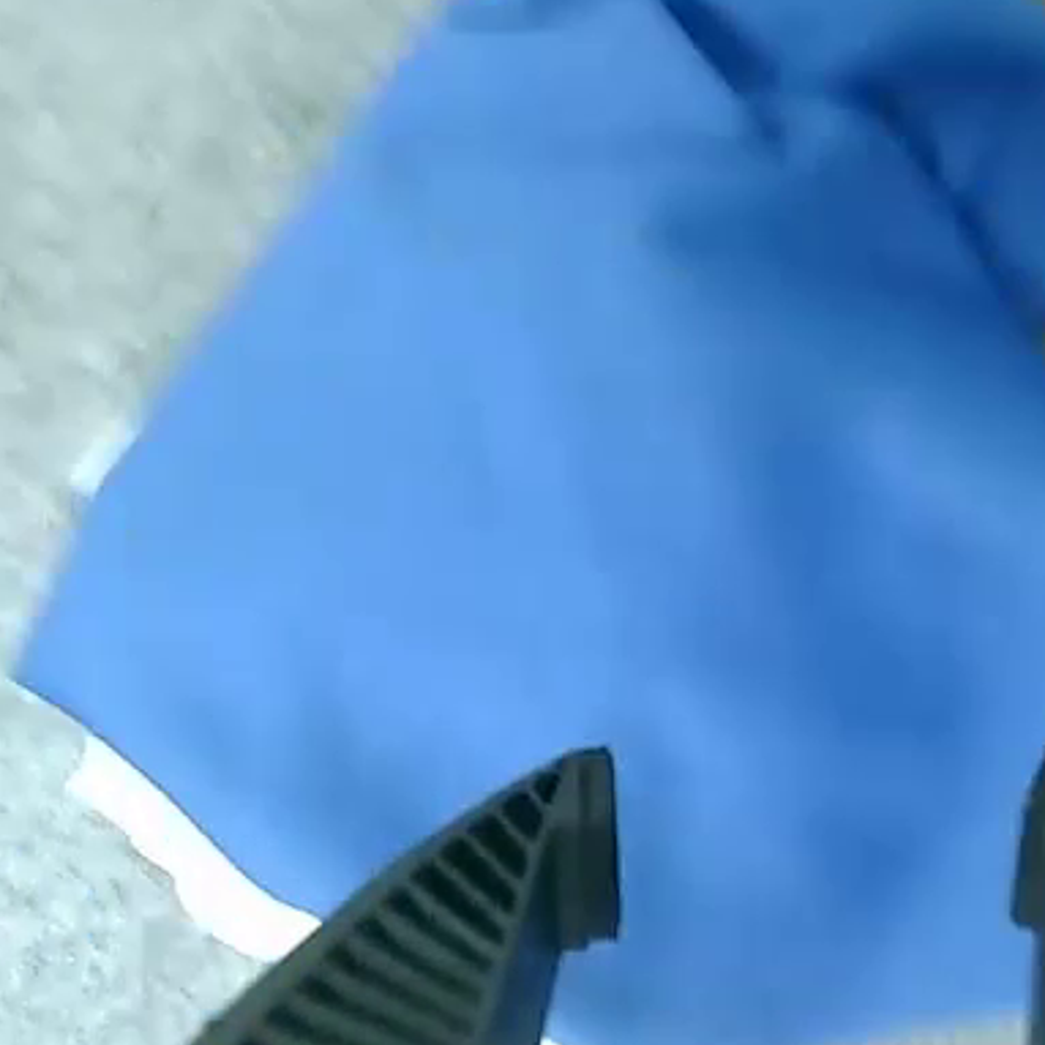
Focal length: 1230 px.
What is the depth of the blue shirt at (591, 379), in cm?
25.3
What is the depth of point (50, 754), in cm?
30.3
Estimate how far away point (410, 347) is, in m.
0.245
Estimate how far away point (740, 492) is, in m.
0.235
